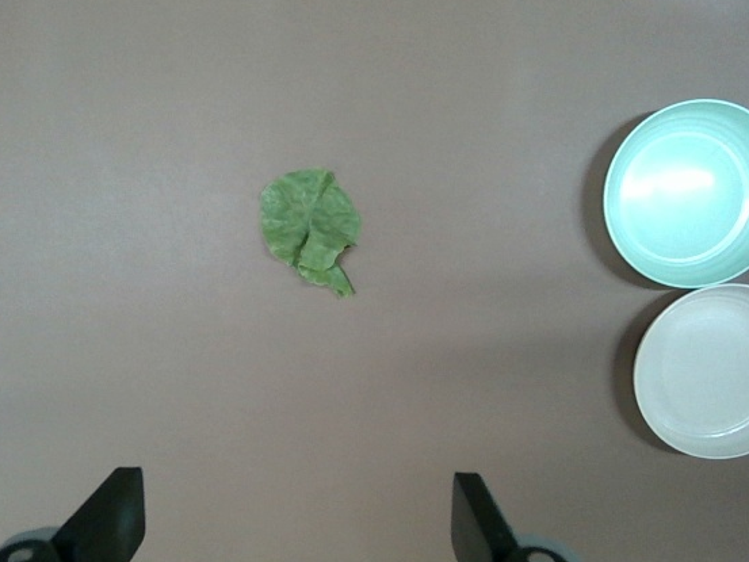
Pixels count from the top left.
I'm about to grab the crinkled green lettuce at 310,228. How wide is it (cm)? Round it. 11 cm
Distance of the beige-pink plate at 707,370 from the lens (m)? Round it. 0.59 m
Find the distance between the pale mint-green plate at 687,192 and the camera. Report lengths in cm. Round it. 57 cm
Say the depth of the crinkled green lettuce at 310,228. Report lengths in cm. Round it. 58 cm
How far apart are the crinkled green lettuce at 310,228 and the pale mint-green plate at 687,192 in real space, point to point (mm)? 416 mm
